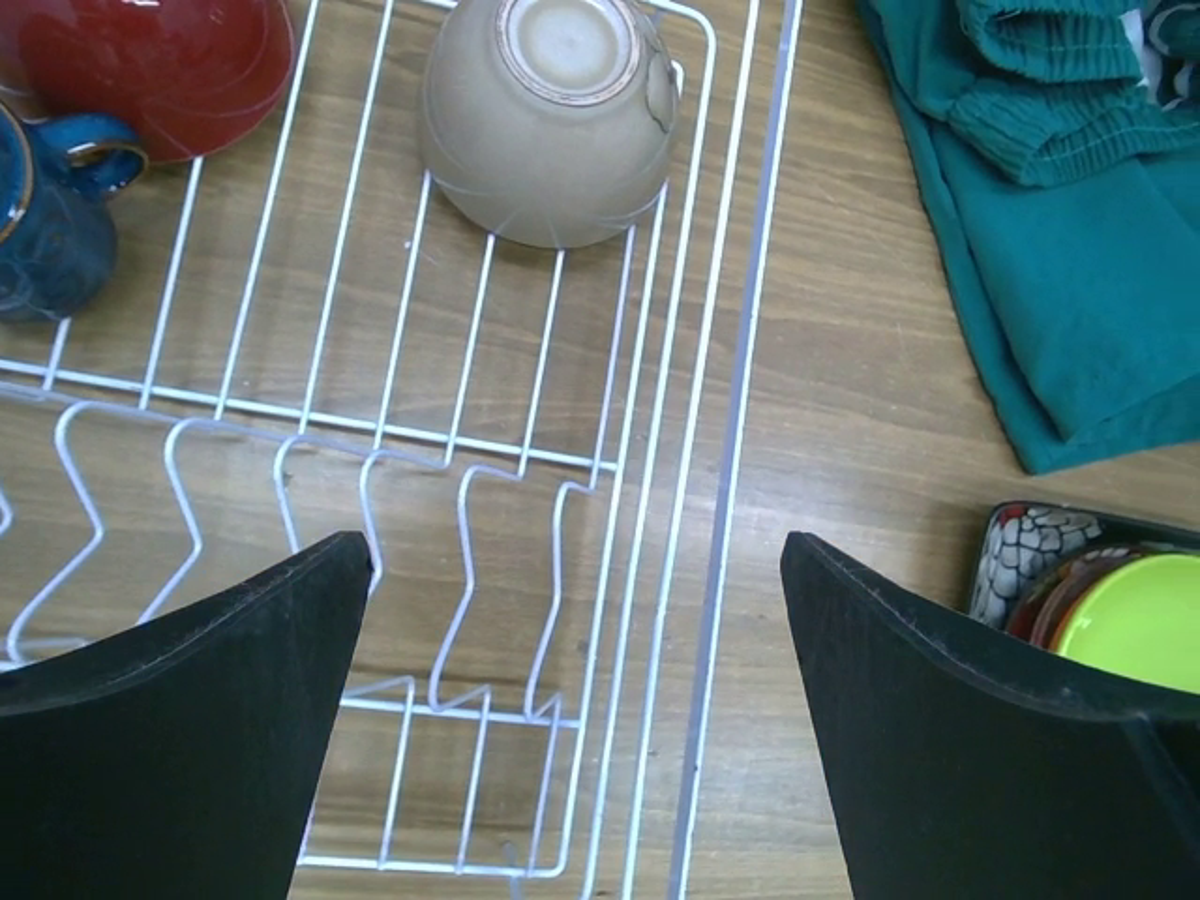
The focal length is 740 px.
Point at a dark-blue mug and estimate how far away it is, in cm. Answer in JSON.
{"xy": [47, 216], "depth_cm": 23.3}
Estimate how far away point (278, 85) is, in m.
0.298
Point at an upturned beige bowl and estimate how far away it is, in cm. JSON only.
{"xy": [548, 117], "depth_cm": 26.5}
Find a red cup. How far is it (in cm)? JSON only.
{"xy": [160, 66], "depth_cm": 25.5}
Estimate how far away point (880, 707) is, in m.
0.099
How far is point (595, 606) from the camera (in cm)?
33.7
